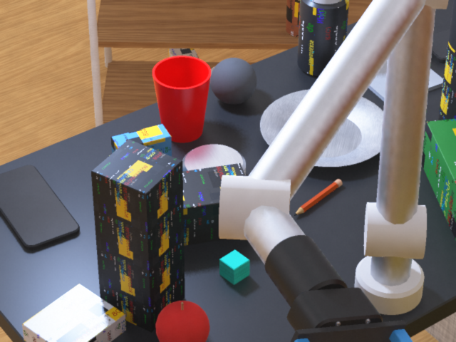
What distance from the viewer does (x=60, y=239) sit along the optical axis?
1686mm

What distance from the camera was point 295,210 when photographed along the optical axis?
68.48 inches

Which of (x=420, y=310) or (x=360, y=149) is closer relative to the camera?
(x=420, y=310)

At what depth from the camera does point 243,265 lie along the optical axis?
162.1 cm

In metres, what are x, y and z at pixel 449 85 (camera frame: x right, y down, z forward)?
(0.297, -0.114, 1.794)

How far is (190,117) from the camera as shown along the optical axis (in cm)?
182.1

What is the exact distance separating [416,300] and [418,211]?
0.12 metres

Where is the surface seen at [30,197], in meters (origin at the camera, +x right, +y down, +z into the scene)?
(-0.258, 0.035, 1.743)

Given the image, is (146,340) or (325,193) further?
(325,193)

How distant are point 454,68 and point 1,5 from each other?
220.1 cm

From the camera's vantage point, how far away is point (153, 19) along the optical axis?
3.21 meters

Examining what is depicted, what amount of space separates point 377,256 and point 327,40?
0.48 m

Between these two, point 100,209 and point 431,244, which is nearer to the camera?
point 100,209

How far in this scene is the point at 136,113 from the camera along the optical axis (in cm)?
190.4

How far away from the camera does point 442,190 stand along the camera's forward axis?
1.73 meters

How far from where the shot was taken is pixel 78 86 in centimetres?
342.9

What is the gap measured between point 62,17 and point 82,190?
78.35 inches
